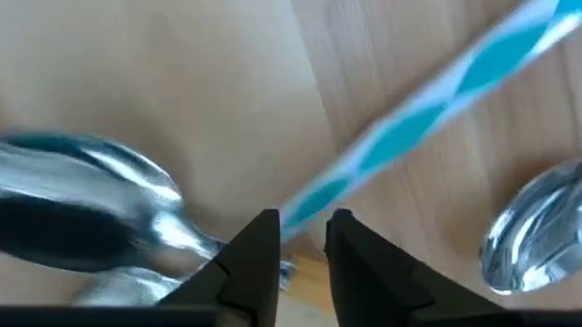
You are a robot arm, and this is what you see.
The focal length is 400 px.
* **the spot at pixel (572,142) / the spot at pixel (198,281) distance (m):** 0.14
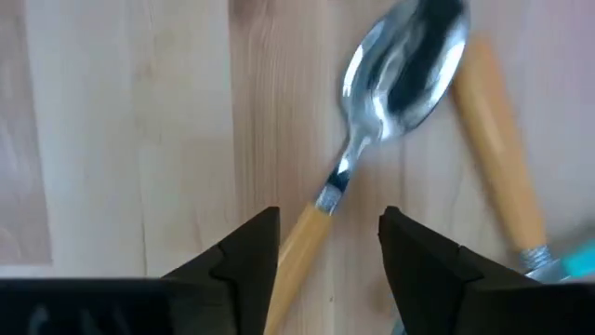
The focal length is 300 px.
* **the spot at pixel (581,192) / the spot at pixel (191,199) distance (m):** 0.19
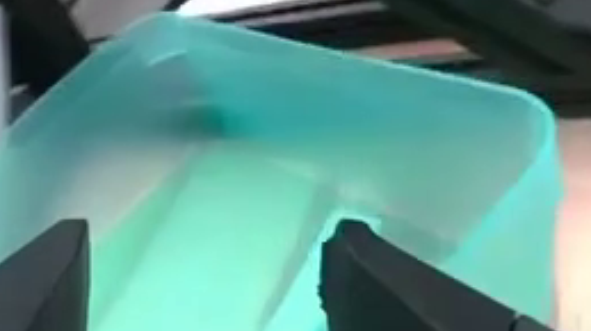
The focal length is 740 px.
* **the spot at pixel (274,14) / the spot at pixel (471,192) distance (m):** 0.16
